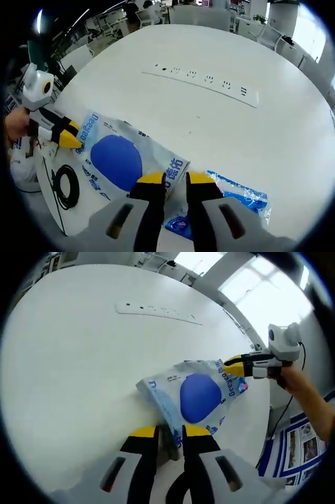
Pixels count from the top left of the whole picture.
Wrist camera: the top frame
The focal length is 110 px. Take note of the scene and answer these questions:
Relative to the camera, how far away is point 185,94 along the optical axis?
0.209 metres

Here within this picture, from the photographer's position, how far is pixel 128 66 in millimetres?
293

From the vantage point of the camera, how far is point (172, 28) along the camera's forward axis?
0.473m

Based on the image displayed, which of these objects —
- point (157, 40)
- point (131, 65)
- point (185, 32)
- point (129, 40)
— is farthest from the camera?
point (129, 40)

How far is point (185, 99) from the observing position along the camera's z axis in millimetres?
203

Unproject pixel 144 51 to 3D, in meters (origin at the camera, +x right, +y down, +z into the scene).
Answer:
(-0.089, -0.267, 0.330)

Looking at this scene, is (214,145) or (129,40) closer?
(214,145)

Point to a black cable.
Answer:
[67, 184]

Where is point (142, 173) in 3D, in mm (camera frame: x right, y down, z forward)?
(-36, 67, 143)

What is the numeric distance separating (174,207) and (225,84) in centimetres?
25.0

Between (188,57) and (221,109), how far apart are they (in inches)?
7.64

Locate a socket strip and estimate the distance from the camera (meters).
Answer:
(201, 79), 0.223 meters

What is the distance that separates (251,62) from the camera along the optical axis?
0.812 feet

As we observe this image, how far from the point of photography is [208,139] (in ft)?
0.533

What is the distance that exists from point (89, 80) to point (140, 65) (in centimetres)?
20.8

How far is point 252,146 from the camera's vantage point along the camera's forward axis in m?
0.143

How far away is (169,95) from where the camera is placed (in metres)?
0.213

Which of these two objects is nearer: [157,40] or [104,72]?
[104,72]

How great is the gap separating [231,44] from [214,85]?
32.3 cm
